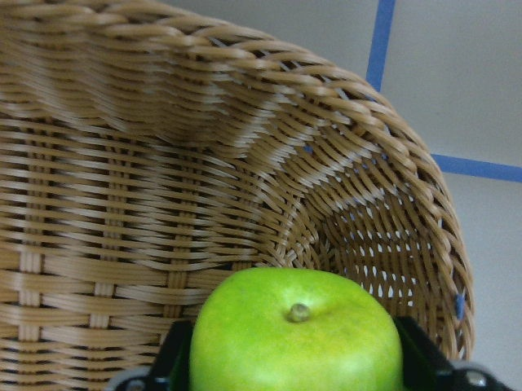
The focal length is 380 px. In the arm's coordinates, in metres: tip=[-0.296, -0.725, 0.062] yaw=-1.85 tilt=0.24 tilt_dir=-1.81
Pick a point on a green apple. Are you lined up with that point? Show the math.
Green apple: pixel (278, 329)
Spot straight below the gripper: (265, 296)
Error right in the picture ≈ -0.013 m (measured in the arm's xy plane; from this camera angle, the point appears right of the landing spot)
Error up in the picture ≈ 0.018 m (measured in the arm's xy plane; from this camera angle, the point appears below the landing spot)
Picture right, in the arm's axes = (cos(yaw), sin(yaw)) = (cos(-1.85), sin(-1.85)) = (-0.276, -0.961)
Picture up, in the arm's axes = (-sin(yaw), cos(yaw)) = (0.961, -0.276)
Move = error right × picture right + error up × picture up = -0.013 × (-0.276, -0.961) + 0.018 × (0.961, -0.276) = (0.021, 0.008) m
Goal = tip + move = (-0.296, -0.725) + (0.021, 0.008) = (-0.275, -0.717) m
Distance to move = √(0.021² + 0.008²) = 0.022 m
Lined up (within 0.02 m)? 0.022 ≥ 0.02, so no
